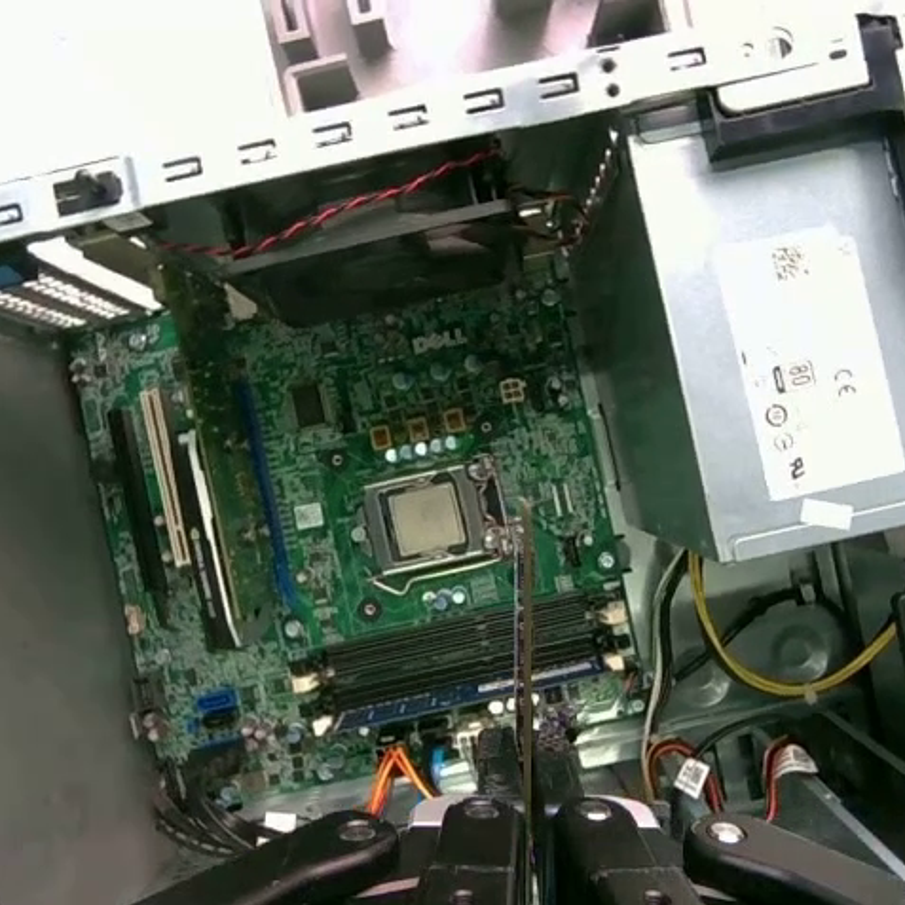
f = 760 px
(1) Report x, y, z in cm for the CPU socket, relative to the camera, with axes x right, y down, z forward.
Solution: -2.2, 2.5, 36.3
